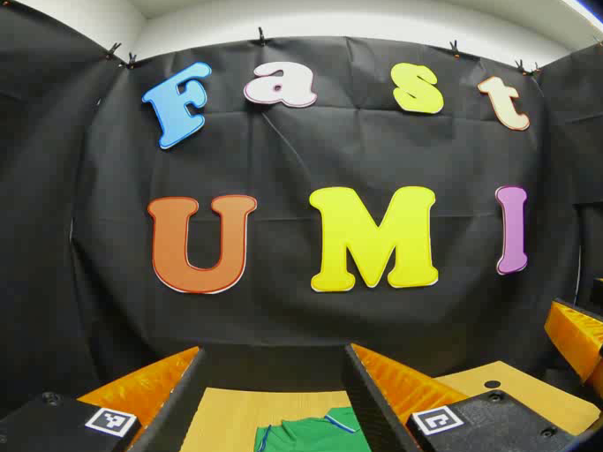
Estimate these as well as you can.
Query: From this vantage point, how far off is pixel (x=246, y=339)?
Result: Maybe 0.656 metres.
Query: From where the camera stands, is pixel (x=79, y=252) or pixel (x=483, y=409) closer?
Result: Pretty sure it's pixel (x=483, y=409).
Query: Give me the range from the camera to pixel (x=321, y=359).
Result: Roughly 0.652 metres.
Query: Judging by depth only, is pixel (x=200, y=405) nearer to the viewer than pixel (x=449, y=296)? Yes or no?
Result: Yes.
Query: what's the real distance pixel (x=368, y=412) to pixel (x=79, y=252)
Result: Approximately 0.860 metres.
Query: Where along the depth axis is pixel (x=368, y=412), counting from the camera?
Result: It's roughly 0.090 metres from the lens.
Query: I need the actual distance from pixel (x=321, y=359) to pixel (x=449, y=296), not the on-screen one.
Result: They're about 0.394 metres apart.
